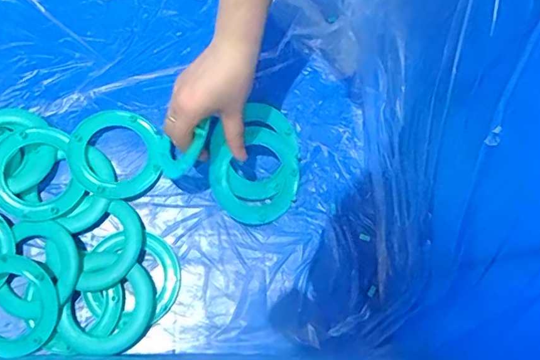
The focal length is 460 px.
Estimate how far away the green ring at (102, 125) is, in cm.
53.1
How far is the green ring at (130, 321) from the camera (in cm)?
49.1
